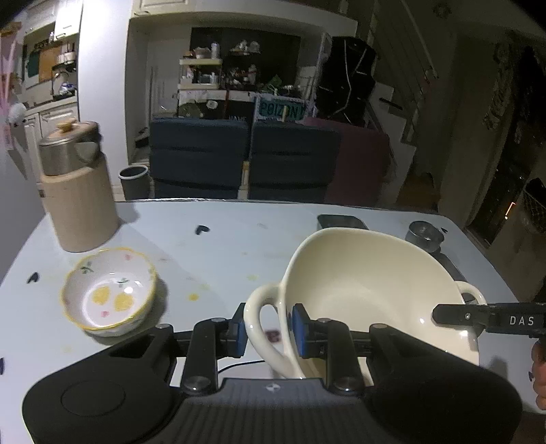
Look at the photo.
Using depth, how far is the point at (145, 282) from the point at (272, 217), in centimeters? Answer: The point at (145, 282) and the point at (272, 217) are 30.4 cm apart.
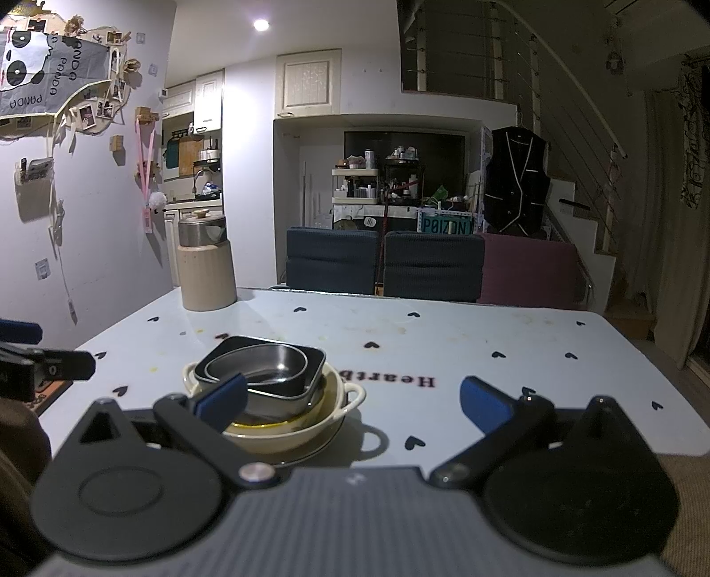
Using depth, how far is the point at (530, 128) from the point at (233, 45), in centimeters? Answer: The point at (530, 128) and the point at (233, 45) are 203.2 cm apart.
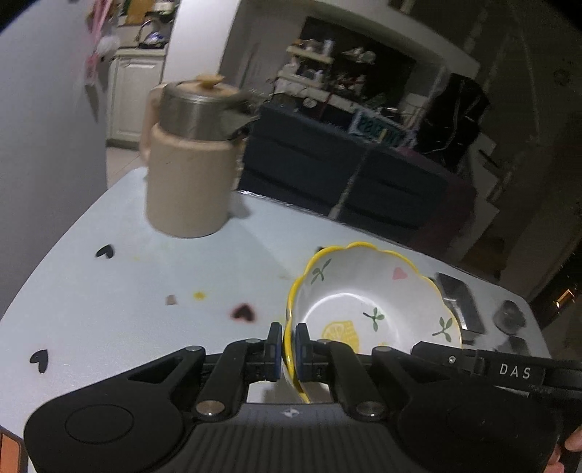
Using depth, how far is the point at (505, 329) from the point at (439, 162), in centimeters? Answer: The point at (505, 329) and the point at (439, 162) are 162.5 cm apart.
